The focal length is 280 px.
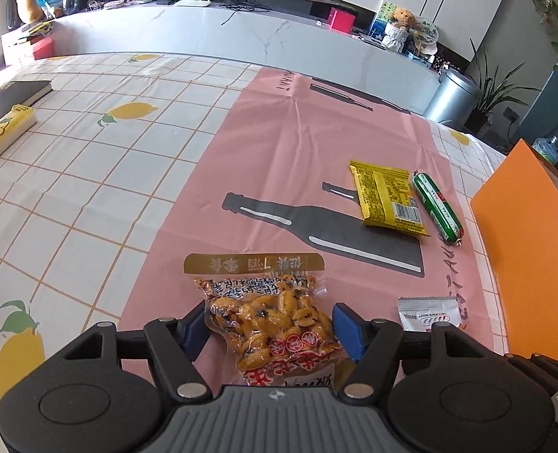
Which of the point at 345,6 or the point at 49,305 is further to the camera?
the point at 345,6

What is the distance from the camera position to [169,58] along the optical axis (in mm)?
374

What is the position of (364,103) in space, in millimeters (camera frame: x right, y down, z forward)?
(132, -191, 393)

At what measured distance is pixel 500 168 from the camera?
10.12 inches

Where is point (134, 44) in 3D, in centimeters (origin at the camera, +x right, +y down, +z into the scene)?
(-85.9, -110.7, 127.7)

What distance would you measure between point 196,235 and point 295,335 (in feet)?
0.33

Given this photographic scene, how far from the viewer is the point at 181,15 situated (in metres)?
1.17

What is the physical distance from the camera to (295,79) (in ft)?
1.26

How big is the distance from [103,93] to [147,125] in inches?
4.58

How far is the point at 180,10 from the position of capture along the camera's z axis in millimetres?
1142

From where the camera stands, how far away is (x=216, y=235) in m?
0.19

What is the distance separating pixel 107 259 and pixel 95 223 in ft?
0.11

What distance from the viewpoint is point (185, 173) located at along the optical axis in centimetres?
22.3

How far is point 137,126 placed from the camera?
0.25 meters

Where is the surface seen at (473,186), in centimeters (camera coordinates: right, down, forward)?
(27.5, -6.0, 33.0)

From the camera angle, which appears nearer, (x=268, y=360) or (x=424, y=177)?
(x=268, y=360)

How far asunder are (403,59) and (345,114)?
4.600 feet

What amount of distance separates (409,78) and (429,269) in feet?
5.29

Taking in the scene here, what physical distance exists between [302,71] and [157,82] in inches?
53.57

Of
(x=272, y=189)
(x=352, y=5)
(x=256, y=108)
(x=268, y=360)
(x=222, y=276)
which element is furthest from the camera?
(x=352, y=5)

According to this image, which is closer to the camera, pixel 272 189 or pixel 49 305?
pixel 49 305

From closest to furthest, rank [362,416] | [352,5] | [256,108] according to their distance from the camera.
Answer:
[362,416] → [256,108] → [352,5]

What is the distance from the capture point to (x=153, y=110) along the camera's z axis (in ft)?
0.89
